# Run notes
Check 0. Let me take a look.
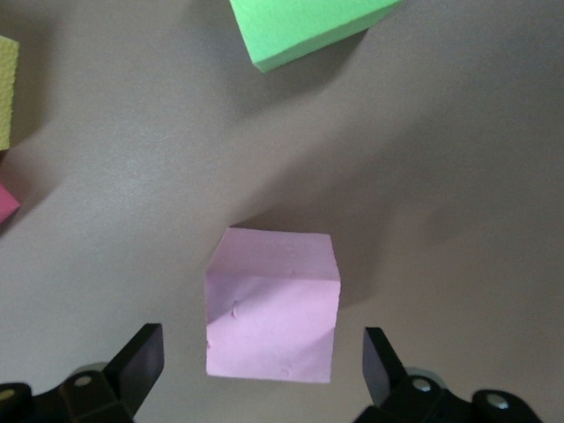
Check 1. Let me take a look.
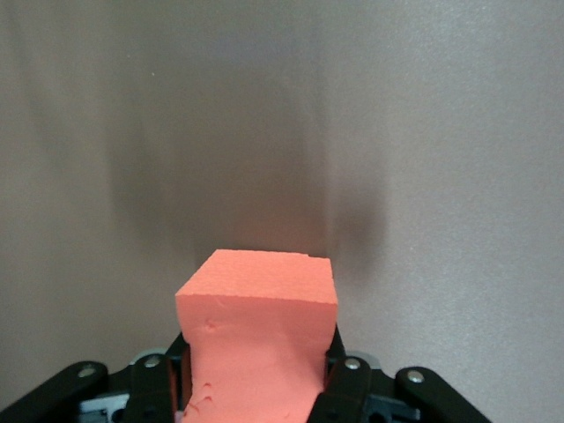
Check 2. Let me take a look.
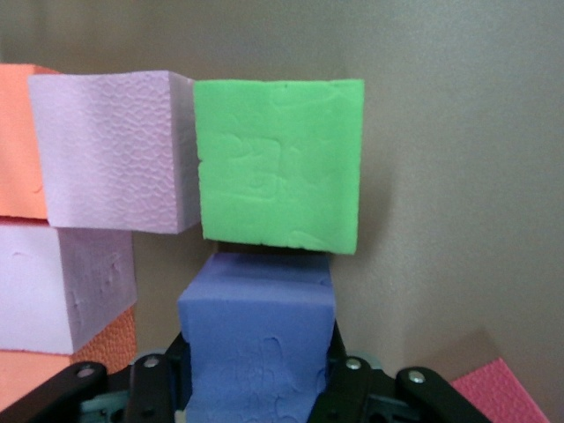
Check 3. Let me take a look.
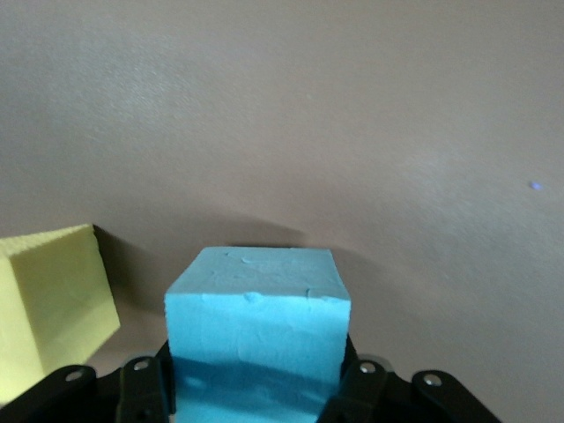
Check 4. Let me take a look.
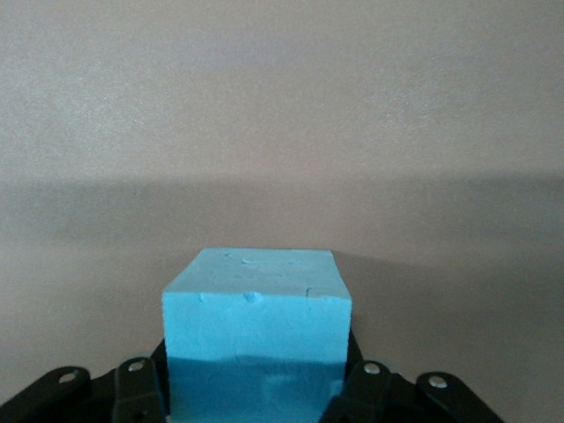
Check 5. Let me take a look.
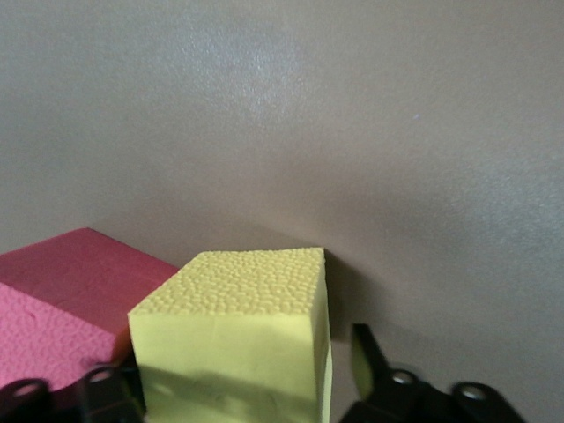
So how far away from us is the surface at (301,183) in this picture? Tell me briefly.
Somewhere near 15.0 centimetres.

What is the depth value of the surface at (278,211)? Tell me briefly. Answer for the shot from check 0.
Depth: 20.6 centimetres.

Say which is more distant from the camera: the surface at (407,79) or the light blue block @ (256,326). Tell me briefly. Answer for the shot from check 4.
It would be the surface at (407,79).

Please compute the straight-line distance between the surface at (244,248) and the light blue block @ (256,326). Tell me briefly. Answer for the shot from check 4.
It comes to 5.8 centimetres.

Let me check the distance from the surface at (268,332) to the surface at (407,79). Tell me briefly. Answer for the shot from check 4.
Approximately 12.1 centimetres.

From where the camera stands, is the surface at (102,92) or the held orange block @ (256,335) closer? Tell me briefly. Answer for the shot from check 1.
The held orange block @ (256,335) is in front.

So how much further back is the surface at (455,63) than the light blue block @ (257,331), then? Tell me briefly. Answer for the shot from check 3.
Around 6.0 centimetres deeper.

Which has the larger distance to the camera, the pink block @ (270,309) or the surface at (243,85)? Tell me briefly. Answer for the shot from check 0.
I'd go with the surface at (243,85).

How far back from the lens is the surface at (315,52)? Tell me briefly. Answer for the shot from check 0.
The surface at (315,52) sits about 17.7 centimetres away.

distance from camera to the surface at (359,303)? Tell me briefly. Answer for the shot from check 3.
Its depth is about 19.8 centimetres.

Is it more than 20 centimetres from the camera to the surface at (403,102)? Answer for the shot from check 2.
nope

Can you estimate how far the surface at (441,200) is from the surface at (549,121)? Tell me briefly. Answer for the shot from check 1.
Somewhere around 5.4 centimetres.

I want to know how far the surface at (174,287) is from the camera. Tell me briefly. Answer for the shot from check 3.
Roughly 11.6 centimetres.

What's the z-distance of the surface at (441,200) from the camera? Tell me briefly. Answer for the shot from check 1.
About 15.8 centimetres from the camera.

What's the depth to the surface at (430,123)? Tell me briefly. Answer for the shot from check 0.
18.8 centimetres from the camera.

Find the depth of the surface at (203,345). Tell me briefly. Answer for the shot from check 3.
I'd estimate 11.4 centimetres.

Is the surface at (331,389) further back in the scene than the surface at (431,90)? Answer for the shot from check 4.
nope

